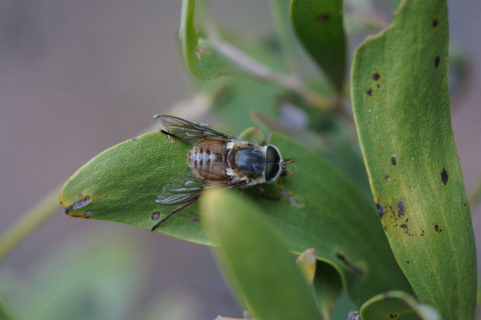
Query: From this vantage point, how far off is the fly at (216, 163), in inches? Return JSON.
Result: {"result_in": 2.3}
